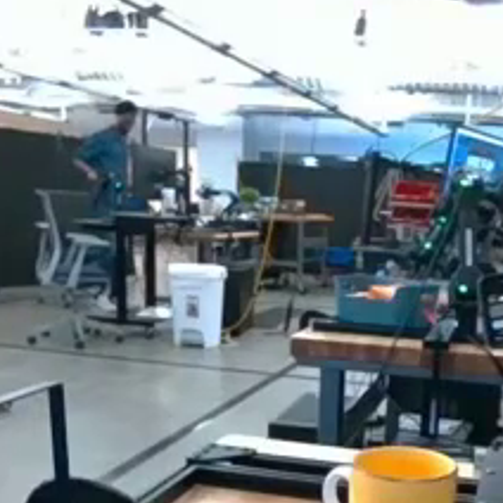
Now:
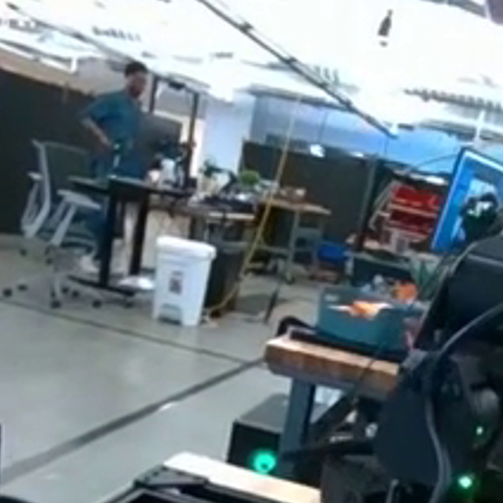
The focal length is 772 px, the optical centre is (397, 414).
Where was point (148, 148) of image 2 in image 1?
[147, 180]
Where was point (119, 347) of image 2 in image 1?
[148, 376]
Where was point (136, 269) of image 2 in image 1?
[152, 300]
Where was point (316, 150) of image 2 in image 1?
[310, 161]
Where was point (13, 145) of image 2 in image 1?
[17, 198]
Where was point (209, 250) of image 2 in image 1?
[220, 270]
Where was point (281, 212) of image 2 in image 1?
[284, 225]
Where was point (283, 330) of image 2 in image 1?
[305, 324]
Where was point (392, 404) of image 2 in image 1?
moved
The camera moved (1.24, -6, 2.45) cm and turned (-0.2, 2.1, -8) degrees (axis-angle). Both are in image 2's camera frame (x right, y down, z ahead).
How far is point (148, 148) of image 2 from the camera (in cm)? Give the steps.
Match in image 1: (147, 180)
Lens distortion: small
With the camera's turn undone = (147, 180) rotated by (0.2, -2.1, 8) degrees = (151, 139)
Shift in y = 139 - 148 = -9 px, too small to triangulate
Estimated depth ≈ 531.4 cm
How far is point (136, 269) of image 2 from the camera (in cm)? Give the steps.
Match in image 1: (152, 300)
Lens distortion: small
With the camera's turn undone = (152, 300) rotated by (0.2, -2.1, 8) degrees = (139, 260)
Shift in y = 260 - 269 = -9 px, too small to triangulate
Estimated depth ≈ 563.3 cm
